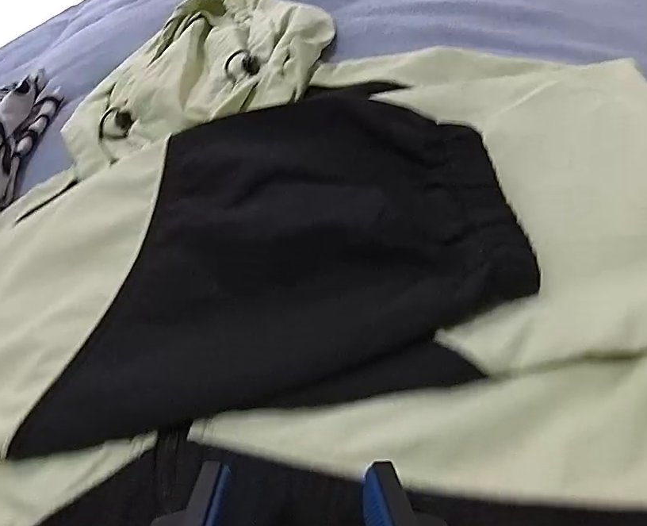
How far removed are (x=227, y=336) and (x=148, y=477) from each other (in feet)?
0.227

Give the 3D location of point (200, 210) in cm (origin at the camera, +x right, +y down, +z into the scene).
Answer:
(-6.4, -2.9, 25.1)

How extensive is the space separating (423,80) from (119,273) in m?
0.227

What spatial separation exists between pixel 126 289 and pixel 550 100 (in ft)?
0.883

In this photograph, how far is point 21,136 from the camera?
1.426 feet

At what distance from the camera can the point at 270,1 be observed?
488mm

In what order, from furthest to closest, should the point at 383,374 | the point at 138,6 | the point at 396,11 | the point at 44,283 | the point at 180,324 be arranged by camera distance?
1. the point at 138,6
2. the point at 396,11
3. the point at 44,283
4. the point at 180,324
5. the point at 383,374

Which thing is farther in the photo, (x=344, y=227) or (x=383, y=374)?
(x=344, y=227)

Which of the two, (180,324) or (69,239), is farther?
(69,239)

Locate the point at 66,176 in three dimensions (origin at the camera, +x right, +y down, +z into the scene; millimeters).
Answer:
(-209, -79, 358)

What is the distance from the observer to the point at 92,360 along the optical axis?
0.211 metres

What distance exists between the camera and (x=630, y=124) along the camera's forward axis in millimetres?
228

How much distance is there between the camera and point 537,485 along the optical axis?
133 millimetres

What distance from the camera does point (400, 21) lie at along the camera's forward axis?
39.5cm

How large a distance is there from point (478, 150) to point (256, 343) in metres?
0.148

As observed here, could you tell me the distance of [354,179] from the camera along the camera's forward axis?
0.244 metres

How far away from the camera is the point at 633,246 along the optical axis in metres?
0.182

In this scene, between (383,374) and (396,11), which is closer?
(383,374)

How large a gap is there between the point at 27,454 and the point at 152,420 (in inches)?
2.83

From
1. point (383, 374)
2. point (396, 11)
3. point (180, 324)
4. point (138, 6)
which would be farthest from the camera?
point (138, 6)

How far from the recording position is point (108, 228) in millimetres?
267

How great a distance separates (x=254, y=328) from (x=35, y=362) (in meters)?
0.124

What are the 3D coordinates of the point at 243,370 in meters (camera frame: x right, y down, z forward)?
(-0.033, 0.043, 0.192)
